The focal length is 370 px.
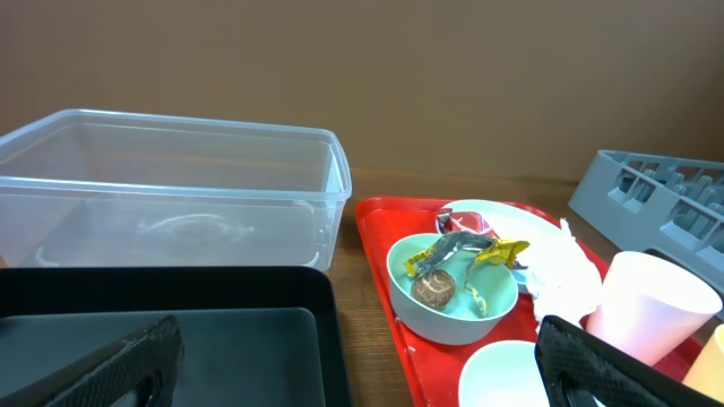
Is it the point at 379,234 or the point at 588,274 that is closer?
the point at 588,274

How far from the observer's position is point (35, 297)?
27.7 centimetres

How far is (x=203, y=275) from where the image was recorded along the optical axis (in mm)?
301

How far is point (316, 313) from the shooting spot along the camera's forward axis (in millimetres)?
318

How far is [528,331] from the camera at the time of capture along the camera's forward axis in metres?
0.345

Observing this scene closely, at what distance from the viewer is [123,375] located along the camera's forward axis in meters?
0.073

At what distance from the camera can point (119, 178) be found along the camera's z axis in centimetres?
44.8

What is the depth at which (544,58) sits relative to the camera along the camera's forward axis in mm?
588

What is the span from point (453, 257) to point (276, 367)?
0.659ft

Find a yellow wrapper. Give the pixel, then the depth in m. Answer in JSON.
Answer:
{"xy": [498, 251], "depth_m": 0.330}

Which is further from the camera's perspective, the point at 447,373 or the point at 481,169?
the point at 481,169

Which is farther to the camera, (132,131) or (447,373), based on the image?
(132,131)

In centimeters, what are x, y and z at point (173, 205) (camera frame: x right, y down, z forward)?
(-15.7, 0.0, 30.2)

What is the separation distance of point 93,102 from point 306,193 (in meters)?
0.420

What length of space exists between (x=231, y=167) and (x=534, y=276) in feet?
1.229

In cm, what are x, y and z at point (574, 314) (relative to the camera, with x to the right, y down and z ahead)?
(18.7, 9.8, 32.3)

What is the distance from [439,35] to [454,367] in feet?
1.518

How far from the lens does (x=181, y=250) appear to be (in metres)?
0.335
